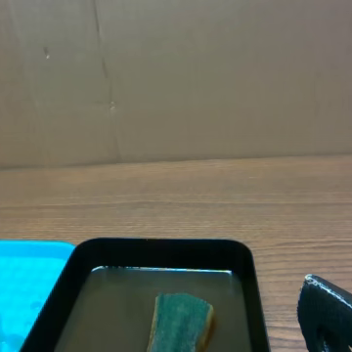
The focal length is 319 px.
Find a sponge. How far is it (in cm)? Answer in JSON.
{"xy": [181, 318], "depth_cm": 26.7}
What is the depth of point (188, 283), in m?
0.337
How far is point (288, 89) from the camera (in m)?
0.546
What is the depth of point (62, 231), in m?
0.458
